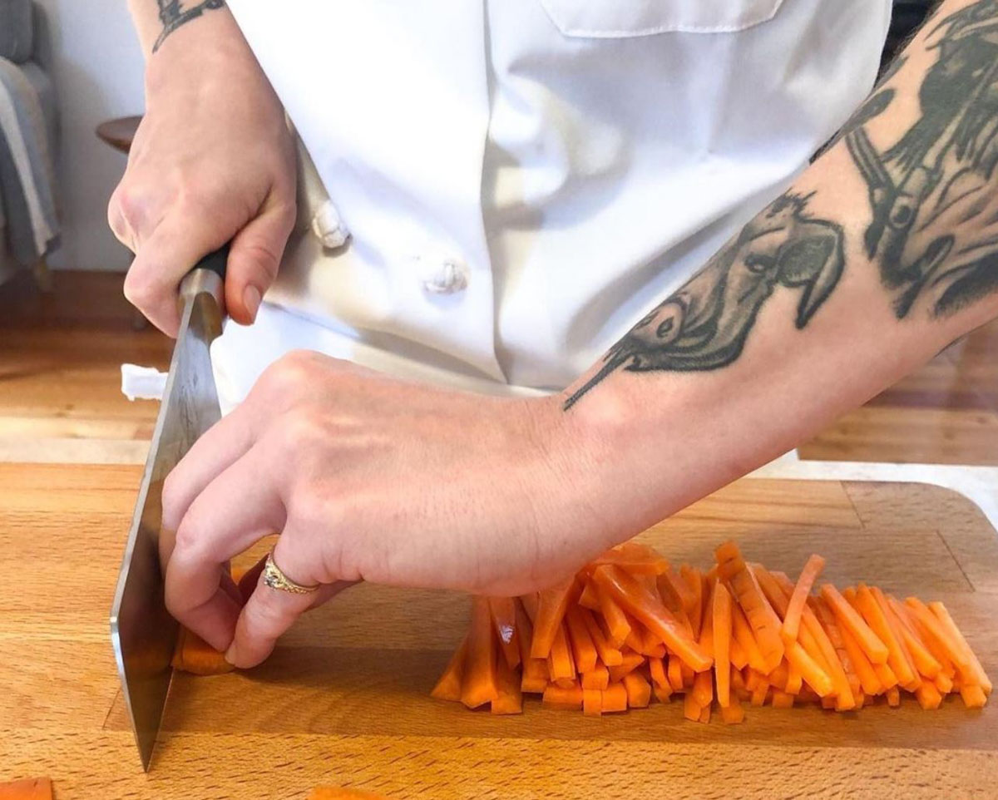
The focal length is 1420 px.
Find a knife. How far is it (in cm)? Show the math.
Location: (143, 544)
Edge pixels: (143, 767), (206, 256)
Size in pixels = √((206 - 143)² + (767 - 256)²) = 515 px
True size ≈ 21.5 cm
Depth = focal length · true size / size in pixels = 1420 · 21.5 / 515 = 59.3 cm
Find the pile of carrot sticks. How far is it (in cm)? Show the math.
Location: (708, 641)
Edge pixels: (464, 641), (971, 649)
Size in pixels = √((971 - 464)² + (649 - 641)²) = 507 px
True size ≈ 22.3 cm
Depth = focal length · true size / size in pixels = 1420 · 22.3 / 507 = 62.5 cm
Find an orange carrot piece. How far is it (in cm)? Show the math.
Location: (722, 643)
Edge pixels: (720, 583), (723, 708)
Size in pixels = √((723 - 720)² + (708 - 583)²) = 125 px
True size ≈ 5.4 cm
Depth = focal length · true size / size in pixels = 1420 · 5.4 / 125 = 61.3 cm
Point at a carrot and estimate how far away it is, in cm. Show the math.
Location: (752, 603)
Edge pixels: (723, 544), (778, 663)
Size in pixels = √((778 - 723)² + (663 - 544)²) = 131 px
True size ≈ 5.9 cm
Depth = focal length · true size / size in pixels = 1420 · 5.9 / 131 = 64.0 cm
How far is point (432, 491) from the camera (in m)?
0.543
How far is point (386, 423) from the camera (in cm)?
55.8
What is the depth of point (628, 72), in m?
0.651
